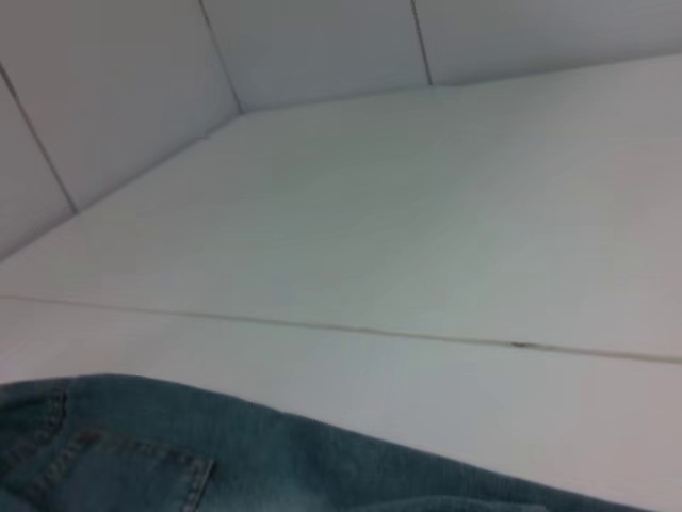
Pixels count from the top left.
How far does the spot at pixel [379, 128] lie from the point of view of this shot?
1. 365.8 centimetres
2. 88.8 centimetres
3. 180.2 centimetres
2
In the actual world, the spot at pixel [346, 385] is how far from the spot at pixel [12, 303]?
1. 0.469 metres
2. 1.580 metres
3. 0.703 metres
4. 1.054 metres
1
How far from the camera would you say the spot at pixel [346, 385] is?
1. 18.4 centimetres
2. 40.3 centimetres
2
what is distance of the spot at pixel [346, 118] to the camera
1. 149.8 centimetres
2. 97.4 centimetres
2
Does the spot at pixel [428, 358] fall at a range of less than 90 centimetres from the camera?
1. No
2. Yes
2
